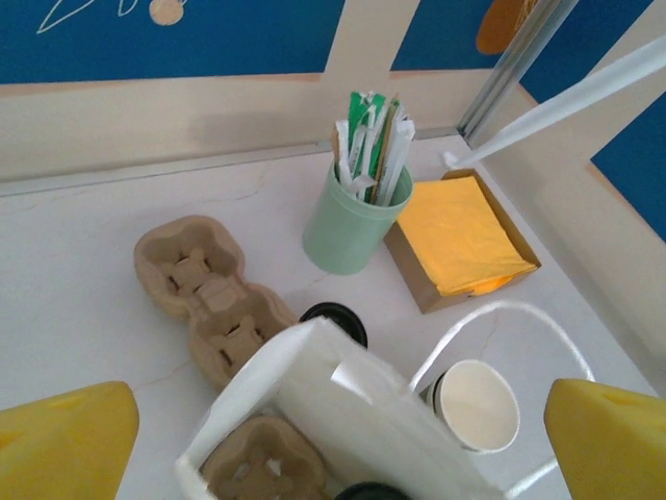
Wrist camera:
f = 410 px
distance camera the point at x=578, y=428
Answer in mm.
About 83 millimeters
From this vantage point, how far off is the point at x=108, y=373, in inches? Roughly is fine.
About 17 inches
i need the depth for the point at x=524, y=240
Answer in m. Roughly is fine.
About 0.66 meters
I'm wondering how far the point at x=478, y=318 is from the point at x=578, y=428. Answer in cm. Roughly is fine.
About 56 centimeters
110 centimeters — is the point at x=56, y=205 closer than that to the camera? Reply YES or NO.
YES
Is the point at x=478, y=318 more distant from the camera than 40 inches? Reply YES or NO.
NO
